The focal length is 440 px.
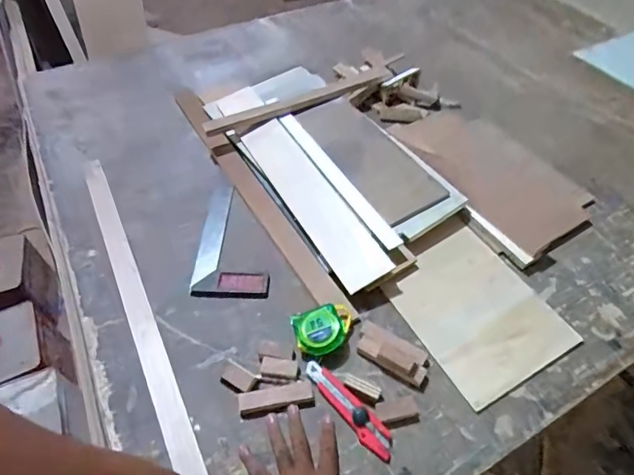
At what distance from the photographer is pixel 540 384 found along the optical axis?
0.618m

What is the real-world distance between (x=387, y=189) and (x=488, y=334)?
32.9 cm

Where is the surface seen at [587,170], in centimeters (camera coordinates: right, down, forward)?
(54.9, -13.6, 89.0)

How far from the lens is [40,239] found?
80.20 inches

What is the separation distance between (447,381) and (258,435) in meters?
0.269

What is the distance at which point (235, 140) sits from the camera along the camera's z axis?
0.913m

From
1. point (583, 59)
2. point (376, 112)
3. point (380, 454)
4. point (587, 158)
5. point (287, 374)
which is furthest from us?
point (583, 59)

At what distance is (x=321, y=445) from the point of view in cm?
55.9

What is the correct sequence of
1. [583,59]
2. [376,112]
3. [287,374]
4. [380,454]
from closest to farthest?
[380,454] < [287,374] < [376,112] < [583,59]

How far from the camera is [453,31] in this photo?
4.187 feet

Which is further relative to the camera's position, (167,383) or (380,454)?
(167,383)

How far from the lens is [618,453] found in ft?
4.773

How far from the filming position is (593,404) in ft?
5.099

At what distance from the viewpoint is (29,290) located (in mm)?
1562

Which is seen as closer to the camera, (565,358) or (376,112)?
(565,358)

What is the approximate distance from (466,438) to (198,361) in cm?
38.1

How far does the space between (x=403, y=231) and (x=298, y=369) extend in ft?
0.960

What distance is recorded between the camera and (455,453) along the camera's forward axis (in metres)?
0.562

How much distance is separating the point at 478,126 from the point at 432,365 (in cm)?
60.0

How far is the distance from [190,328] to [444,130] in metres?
0.689

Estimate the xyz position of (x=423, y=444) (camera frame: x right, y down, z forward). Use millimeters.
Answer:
(138, 269, 569)

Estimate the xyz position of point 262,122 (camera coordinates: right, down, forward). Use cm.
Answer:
(-11.4, -23.9, 91.2)

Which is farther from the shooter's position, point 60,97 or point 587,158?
point 60,97
